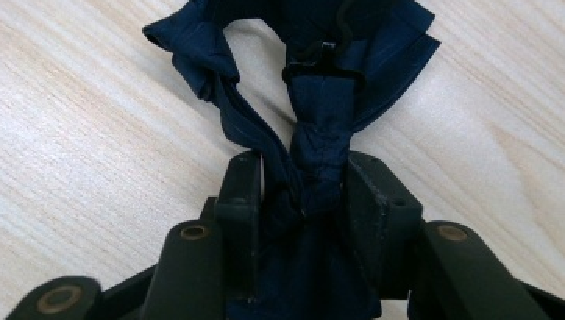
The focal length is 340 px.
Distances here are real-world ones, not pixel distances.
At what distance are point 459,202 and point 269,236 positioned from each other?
2.82 inches

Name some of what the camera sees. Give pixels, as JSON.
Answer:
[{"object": "navy bow tie", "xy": [309, 88]}]

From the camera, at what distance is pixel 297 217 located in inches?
3.61

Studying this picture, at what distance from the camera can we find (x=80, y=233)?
108mm

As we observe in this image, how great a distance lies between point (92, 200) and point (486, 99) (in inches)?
5.41

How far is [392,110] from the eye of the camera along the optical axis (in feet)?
0.38

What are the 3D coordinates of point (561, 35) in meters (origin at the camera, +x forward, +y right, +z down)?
(0.122, 0.098, -0.044)

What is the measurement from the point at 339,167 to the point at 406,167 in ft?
0.13

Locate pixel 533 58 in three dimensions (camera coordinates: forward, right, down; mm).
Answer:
(121, 88, -36)

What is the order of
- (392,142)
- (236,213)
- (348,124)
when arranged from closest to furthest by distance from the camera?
1. (236,213)
2. (348,124)
3. (392,142)

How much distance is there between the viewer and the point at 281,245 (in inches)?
3.73

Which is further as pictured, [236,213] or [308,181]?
[308,181]

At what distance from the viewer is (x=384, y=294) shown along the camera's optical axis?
76mm

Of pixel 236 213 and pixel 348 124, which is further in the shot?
pixel 348 124

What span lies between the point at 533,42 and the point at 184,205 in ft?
0.44

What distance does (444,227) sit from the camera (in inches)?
2.80

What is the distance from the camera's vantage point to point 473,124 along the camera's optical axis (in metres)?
0.12

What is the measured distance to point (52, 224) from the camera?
10.7 centimetres
